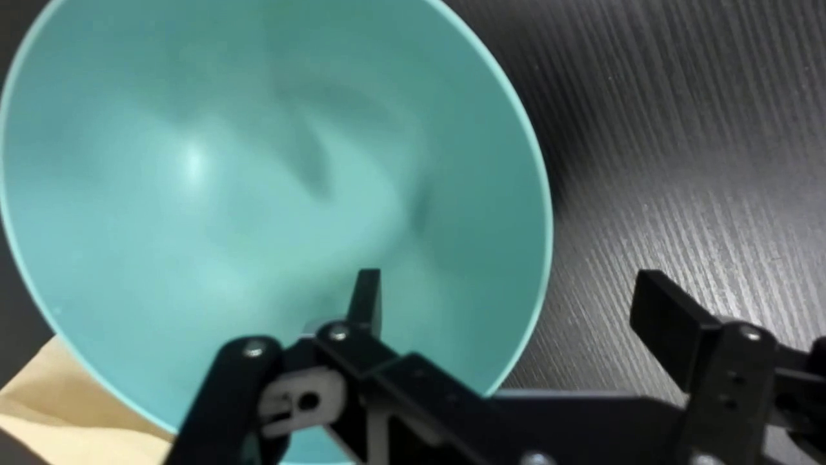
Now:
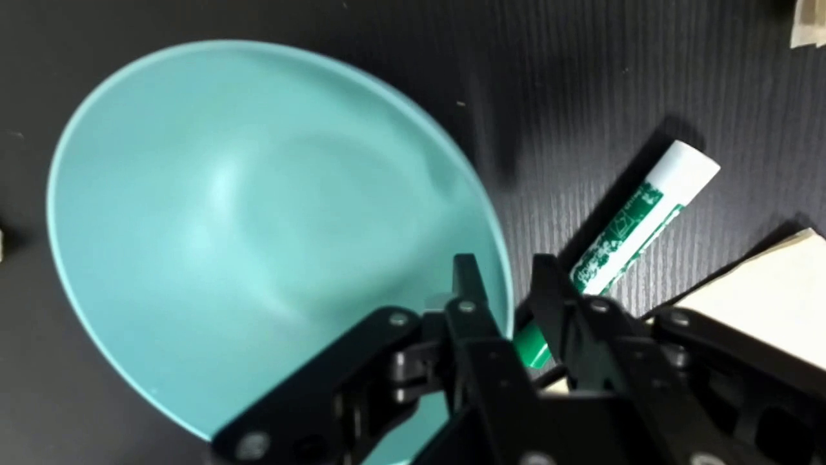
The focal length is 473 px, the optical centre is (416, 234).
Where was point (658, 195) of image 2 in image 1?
out of view
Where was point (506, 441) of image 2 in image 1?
on the gripper
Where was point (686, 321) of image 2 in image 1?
on the gripper
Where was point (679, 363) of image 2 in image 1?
on the gripper
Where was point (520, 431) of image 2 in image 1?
on the gripper
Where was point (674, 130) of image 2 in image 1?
out of view
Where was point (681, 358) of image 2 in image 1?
on the gripper
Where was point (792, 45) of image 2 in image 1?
out of view
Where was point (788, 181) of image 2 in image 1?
out of view
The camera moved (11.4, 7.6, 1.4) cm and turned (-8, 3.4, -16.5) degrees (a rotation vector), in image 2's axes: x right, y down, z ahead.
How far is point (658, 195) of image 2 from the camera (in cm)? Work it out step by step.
Match in image 1: out of view, so can't triangulate
Depth ≈ 18.2 cm
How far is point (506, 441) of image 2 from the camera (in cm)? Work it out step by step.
Match in image 1: it moves with the camera, so can't triangulate
Depth ≈ 7.3 cm
